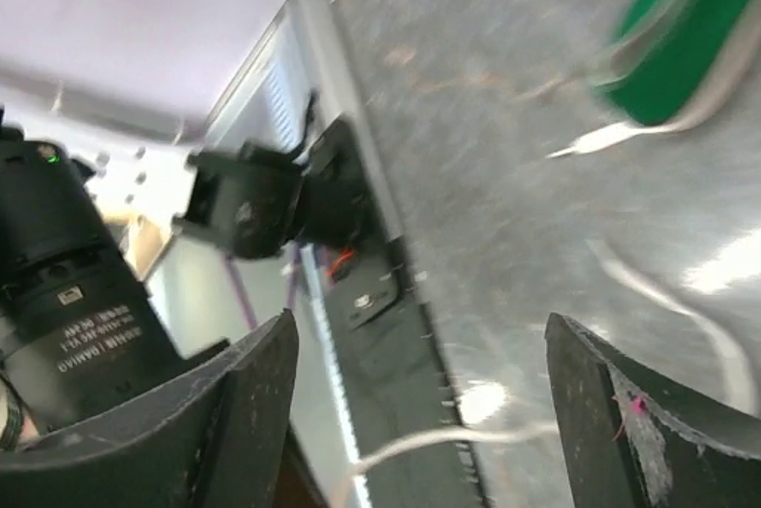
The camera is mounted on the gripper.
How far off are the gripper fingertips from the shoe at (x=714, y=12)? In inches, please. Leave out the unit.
8.9
